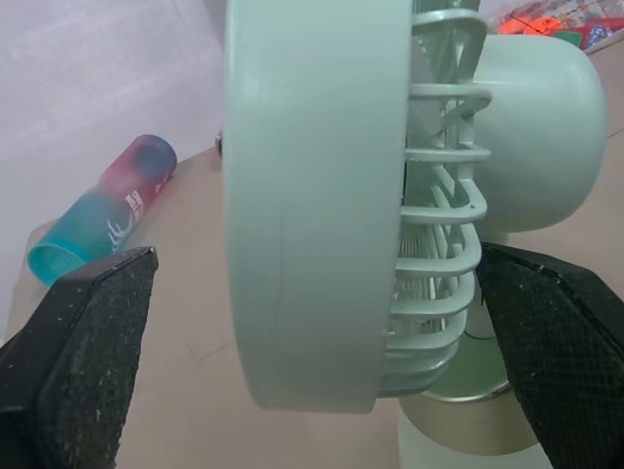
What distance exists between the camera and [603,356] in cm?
6.5

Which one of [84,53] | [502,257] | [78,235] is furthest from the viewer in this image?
[84,53]

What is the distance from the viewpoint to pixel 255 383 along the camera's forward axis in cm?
8.2

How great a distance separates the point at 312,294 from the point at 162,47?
733 mm

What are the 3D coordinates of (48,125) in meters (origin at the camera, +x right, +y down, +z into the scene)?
(-0.390, -0.161, 0.678)

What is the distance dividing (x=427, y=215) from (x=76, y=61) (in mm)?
734

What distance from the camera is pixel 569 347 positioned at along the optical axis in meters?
0.071

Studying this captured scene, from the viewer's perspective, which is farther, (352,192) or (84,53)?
(84,53)

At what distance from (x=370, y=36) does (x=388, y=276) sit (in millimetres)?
33

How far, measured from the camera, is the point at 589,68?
0.349 ft

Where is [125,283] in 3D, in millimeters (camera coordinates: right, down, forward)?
(-33, 9, 82)

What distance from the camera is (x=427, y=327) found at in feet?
0.277

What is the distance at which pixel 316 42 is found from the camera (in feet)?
0.208

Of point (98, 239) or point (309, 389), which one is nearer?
point (309, 389)

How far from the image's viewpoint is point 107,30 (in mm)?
666

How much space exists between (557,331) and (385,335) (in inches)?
1.05

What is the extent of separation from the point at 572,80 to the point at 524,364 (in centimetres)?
6.2

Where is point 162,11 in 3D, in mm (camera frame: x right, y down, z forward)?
(-221, -331, 685)

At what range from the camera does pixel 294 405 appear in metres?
0.086

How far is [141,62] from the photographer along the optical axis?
69.8cm

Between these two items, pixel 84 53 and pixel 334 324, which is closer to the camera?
pixel 334 324

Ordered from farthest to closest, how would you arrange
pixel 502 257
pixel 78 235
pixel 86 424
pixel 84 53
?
pixel 84 53, pixel 78 235, pixel 502 257, pixel 86 424

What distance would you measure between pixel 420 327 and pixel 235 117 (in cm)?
4.8
